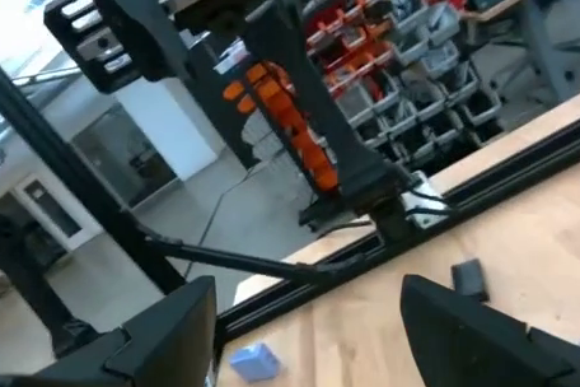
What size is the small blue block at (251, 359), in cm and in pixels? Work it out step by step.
True size ≈ 5.6 cm
Edge pixels: (242, 348), (267, 378)
Size in pixels = √((267 − 242)² + (378 − 348)²) = 39 px
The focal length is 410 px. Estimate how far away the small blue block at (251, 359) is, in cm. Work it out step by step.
Depth = focal length × true size ÷ size in pixels = 410 × 5.6 ÷ 39 = 58.9 cm
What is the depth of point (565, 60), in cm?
280.1
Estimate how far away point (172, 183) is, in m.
5.518
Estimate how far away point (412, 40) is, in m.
2.044
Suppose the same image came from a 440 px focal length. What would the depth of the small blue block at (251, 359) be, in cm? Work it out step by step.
Depth = focal length × true size ÷ size in pixels = 440 × 5.6 ÷ 39 = 63.2 cm
